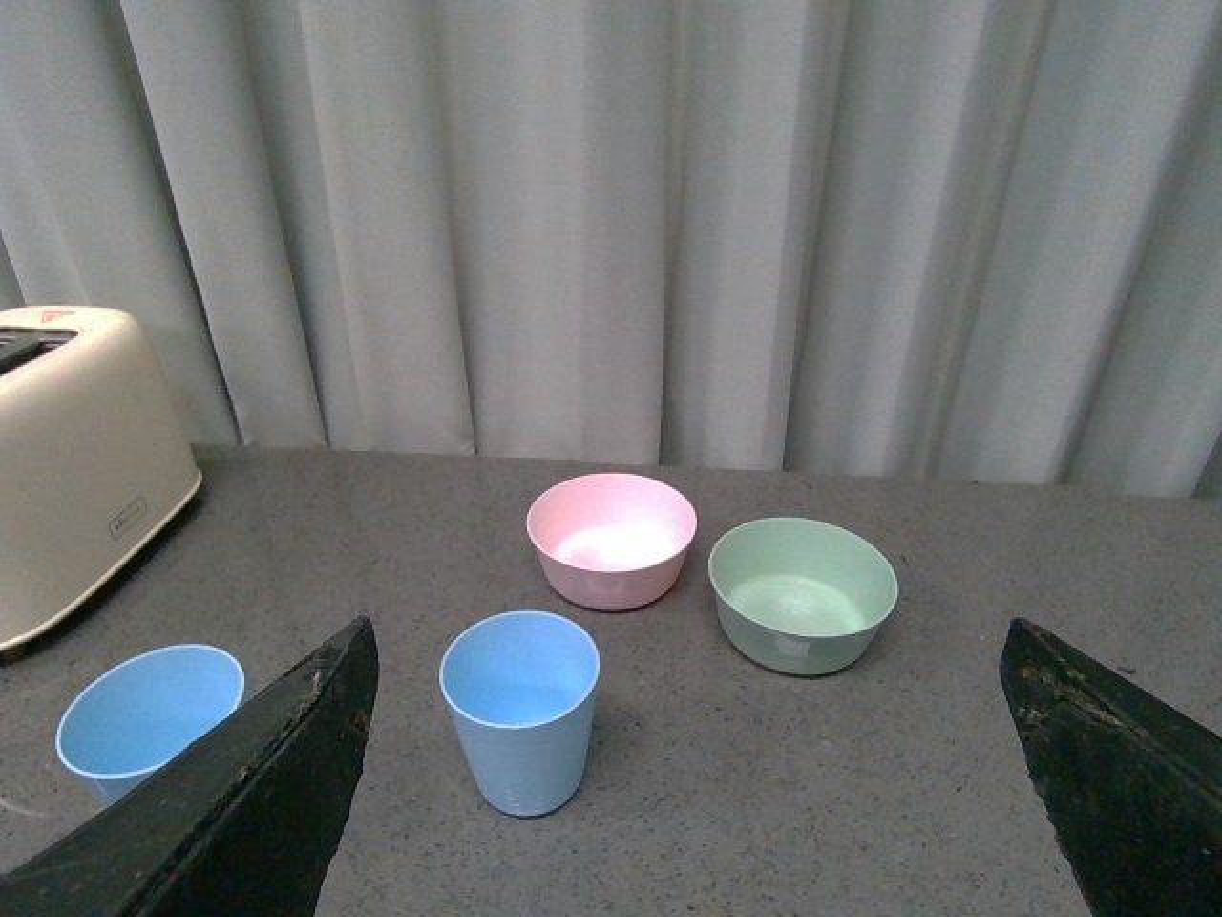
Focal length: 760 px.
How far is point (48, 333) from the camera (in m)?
0.54
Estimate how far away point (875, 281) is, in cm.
62.3
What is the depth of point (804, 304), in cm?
63.4
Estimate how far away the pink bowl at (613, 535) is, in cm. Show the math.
Actual size ≈ 11.1 cm
Edges: (533, 542), (690, 542)
Size in pixels = 690 - 533 = 157 px
Depth = focal length * actual size / size in pixels = 760 * 11.1 / 157 = 53.7 cm
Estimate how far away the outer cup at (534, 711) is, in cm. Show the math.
Actual size ≈ 9.7 cm
Edges: (499, 616), (566, 799)
Size in pixels = sqrt((566 - 499)^2 + (799 - 616)^2) = 195 px
Depth = focal length * actual size / size in pixels = 760 * 9.7 / 195 = 37.8 cm
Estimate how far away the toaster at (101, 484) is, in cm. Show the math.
Actual size ≈ 20.3 cm
Edges: (101, 308), (101, 585)
Size in pixels = 585 - 308 = 277 px
Depth = focal length * actual size / size in pixels = 760 * 20.3 / 277 = 55.7 cm
